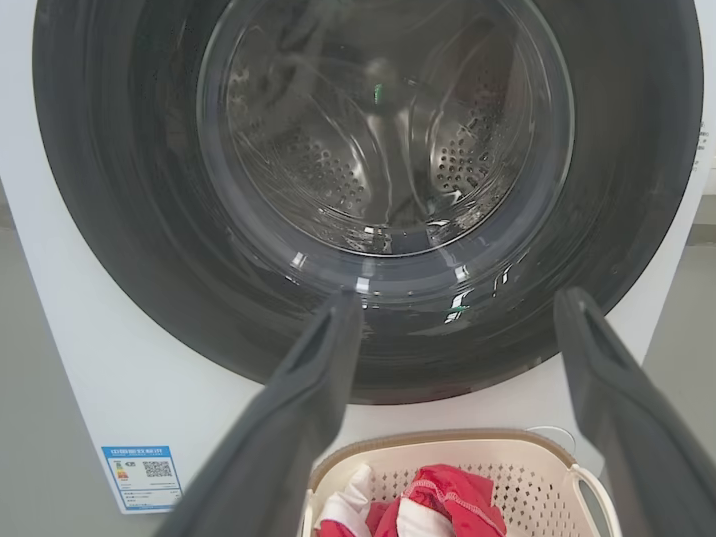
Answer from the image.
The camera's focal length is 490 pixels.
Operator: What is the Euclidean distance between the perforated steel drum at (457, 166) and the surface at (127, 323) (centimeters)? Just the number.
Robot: 32.8
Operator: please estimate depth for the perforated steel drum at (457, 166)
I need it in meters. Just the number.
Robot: 0.450
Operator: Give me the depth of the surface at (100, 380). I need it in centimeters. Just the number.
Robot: 50.8
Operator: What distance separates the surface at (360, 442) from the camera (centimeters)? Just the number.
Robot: 53.7
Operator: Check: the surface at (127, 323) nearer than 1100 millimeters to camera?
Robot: yes
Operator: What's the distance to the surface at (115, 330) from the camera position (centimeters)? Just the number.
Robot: 47.8
